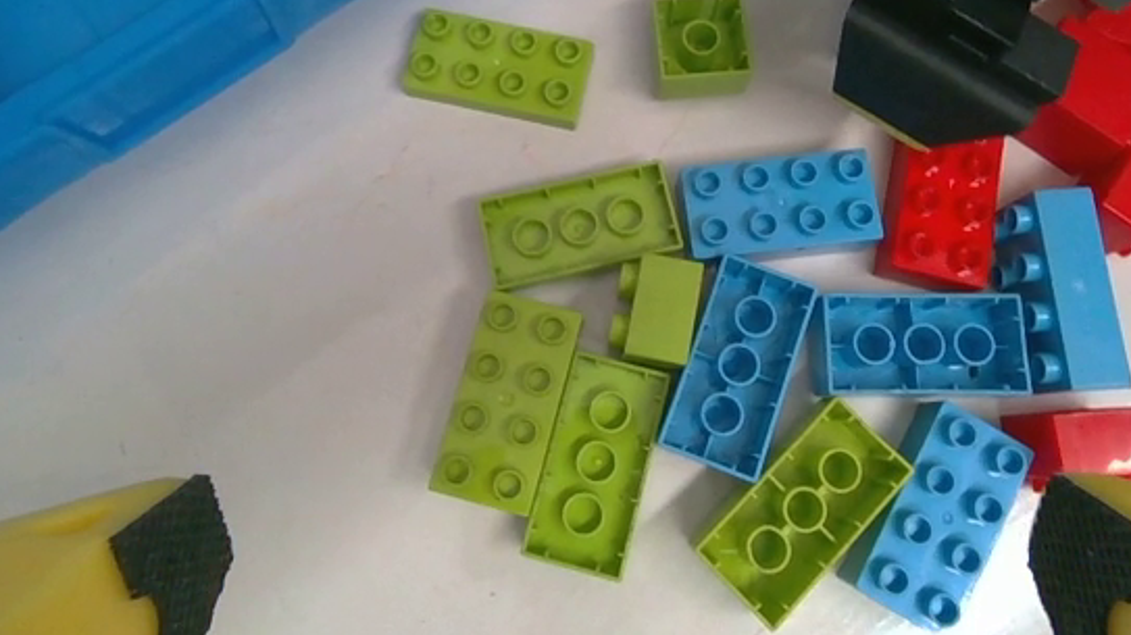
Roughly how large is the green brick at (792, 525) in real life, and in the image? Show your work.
Physical span ≈ 6.2 cm
Opposite edges: (735, 587), (874, 436)
Span in pixels = sqrt((874 - 735)^2 + (587 - 436)^2) = 205 px
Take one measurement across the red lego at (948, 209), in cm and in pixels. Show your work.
Physical span ≈ 3.4 cm
Opposite edges: (885, 203), (993, 214)
Span in pixels = sqrt((993 - 885)^2 + (214 - 203)^2) = 109 px
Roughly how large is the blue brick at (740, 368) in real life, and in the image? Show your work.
Physical span ≈ 6.3 cm
Opposite edges: (706, 463), (775, 273)
Span in pixels = sqrt((775 - 706)^2 + (463 - 273)^2) = 202 px
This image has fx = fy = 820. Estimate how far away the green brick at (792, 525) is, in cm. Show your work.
Depth = focal length * physical span / span in pixels = 820 * 6.2 / 205 = 24.8 cm
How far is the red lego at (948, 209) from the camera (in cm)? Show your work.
Depth = focal length * physical span / span in pixels = 820 * 3.4 / 109 = 25.6 cm
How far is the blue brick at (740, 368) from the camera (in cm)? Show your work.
Depth = focal length * physical span / span in pixels = 820 * 6.3 / 202 = 25.6 cm
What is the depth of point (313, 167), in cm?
28.9
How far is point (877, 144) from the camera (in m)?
0.296
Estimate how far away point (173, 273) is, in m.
0.278
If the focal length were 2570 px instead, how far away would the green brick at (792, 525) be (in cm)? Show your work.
Depth = focal length * physical span / span in pixels = 2570 * 6.2 / 205 = 77.7 cm
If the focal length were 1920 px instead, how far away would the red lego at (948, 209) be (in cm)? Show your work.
Depth = focal length * physical span / span in pixels = 1920 * 3.4 / 109 = 59.9 cm
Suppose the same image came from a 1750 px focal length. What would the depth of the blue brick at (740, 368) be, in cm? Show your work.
Depth = focal length * physical span / span in pixels = 1750 * 6.3 / 202 = 54.6 cm
